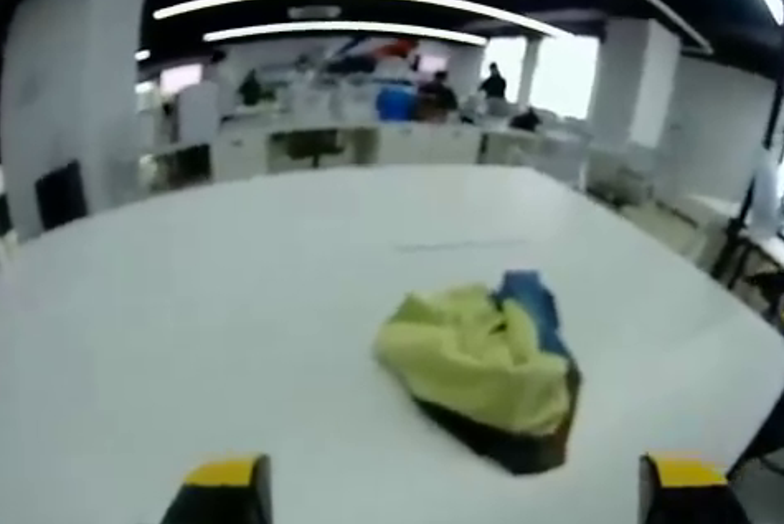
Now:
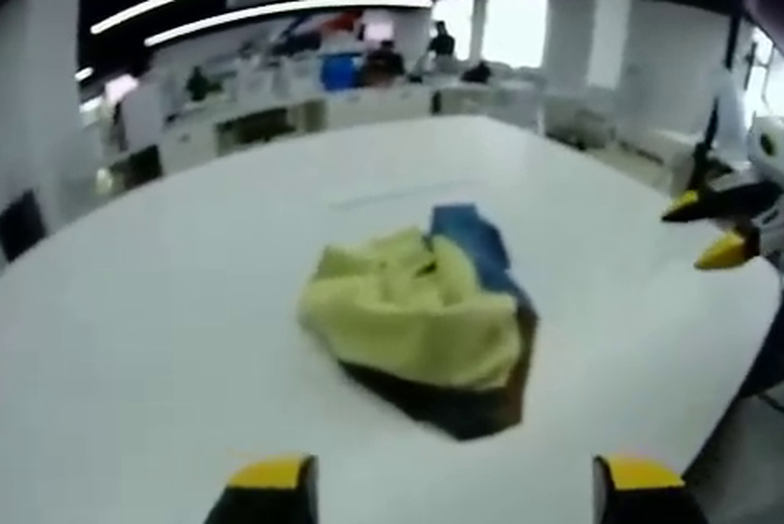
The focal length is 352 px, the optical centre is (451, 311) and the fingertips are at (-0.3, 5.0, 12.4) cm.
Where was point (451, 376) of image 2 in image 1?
[513, 422]
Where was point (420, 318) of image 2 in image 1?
[494, 373]
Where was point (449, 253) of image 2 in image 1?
[518, 316]
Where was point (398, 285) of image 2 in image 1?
[475, 340]
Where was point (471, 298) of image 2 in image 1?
[534, 359]
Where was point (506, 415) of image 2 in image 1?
[552, 457]
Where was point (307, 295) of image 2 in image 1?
[385, 334]
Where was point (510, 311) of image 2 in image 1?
[562, 372]
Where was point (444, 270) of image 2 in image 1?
[513, 331]
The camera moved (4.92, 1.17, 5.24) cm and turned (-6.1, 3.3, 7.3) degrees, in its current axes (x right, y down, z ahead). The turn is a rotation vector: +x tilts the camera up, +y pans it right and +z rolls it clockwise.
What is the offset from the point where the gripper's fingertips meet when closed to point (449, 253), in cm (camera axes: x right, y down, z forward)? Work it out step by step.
Match in image 1: (518, 316)
Lens distortion: small
Without the rotation = (518, 316) rotated by (6.1, -3.3, -7.3) degrees = (495, 271)
Parallax in x = 495 - 449 = 46 px
Pixels from centre = 495 - 451 = 44 px
Depth = (focal length * move right - pixels from centre * move ahead) / parallax = (352 * 4.92 - 44 * 5.24) / 46 = (1731.84 - 230.56) / 46 = 1501.28 / 46 = 32.6 cm
Right of the camera = (x - centre x) * depth / focal length = (449 - 451) * 32.6 / 352 = -0.2 cm
Down from the camera = (y - centre y) * depth / focal length = (253 - 311) * 32.6 / 352 = -5.4 cm
Offset = (right, down, depth) - fingertips = (-0.2, -5.4, 32.6) - (-0.3, 5.0, 12.4) = (0.1, -10.4, 20.2) cm
Between the fingers? no
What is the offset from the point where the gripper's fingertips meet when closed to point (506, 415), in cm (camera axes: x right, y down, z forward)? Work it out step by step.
Match in image 1: (552, 457)
Lens distortion: too large to triangulate
Estimated depth ≈ 27.1 cm
Right of the camera ≈ 4.4 cm
Down from the camera ≈ 8.4 cm
Offset = (right, down, depth) - fingertips = (4.4, 8.4, 27.1) - (-0.3, 5.0, 12.4) = (4.7, 3.4, 14.7) cm
Between the fingers? no
